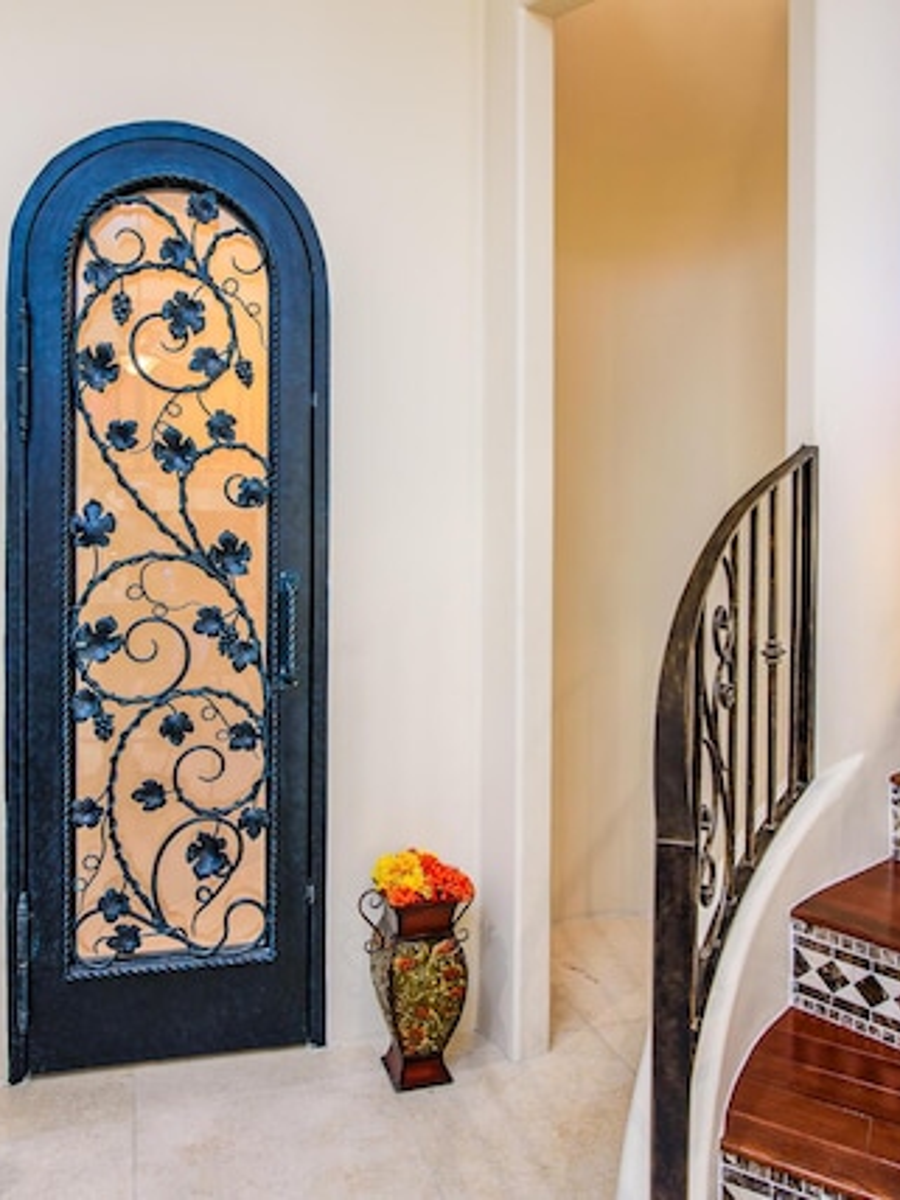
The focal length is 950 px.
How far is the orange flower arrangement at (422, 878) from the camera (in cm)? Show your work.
Edge pixels: (371, 886), (471, 879)
Physical span ≈ 26.8 cm
Apparent span = √((471 - 371)² + (886 - 879)²) = 100 px
Depth = focal length · physical span / apparent span = 950 · 26.8 / 100 = 254.6 cm
